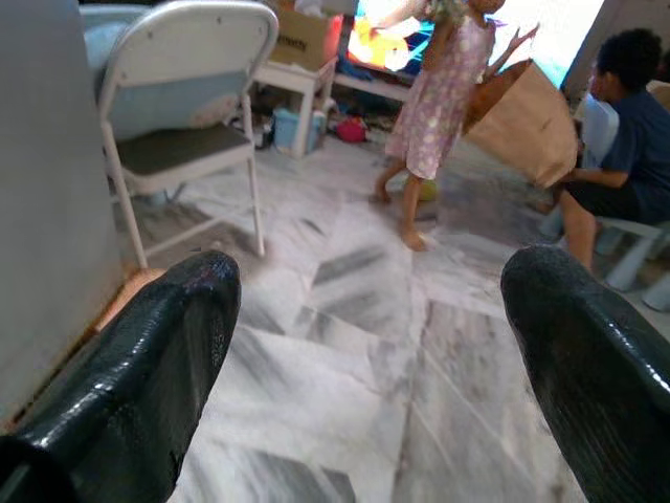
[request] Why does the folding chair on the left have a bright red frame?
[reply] The folding chair's frame is white, not bright red.
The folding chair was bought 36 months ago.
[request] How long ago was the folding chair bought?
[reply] 36 months ago
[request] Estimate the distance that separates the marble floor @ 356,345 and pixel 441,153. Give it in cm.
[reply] 76.3 cm.
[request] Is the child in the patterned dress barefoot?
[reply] Yes, barefoot.
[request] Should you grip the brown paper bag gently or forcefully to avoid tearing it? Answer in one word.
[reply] Gently
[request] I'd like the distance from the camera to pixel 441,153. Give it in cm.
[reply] 150.5 cm.
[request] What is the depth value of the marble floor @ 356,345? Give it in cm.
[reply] 116.3 cm.
